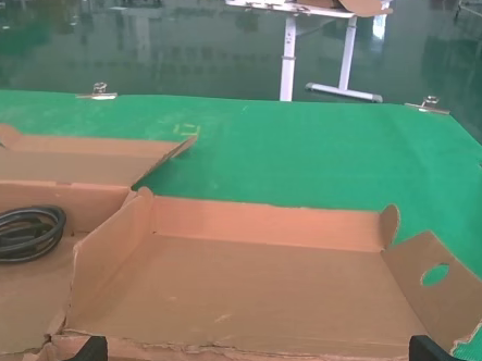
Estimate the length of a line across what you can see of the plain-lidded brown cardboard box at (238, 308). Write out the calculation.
Actual size ~ 25.1 cm
Opposite edges: (70, 297), (480, 324)
Apparent size = sqrt((480 - 70)**2 + (324 - 297)**2) = 411 px
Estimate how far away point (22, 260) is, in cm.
37.4
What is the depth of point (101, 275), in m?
0.315
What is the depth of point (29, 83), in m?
2.652
